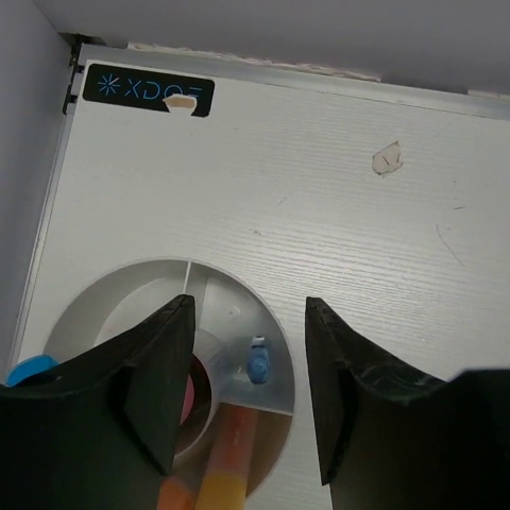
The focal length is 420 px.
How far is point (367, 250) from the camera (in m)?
0.34
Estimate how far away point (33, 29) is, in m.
0.35
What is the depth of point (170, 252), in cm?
34.0
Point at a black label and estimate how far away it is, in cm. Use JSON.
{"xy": [114, 85], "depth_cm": 35.9}
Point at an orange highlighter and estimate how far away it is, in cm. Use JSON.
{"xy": [224, 482], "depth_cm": 21.3}
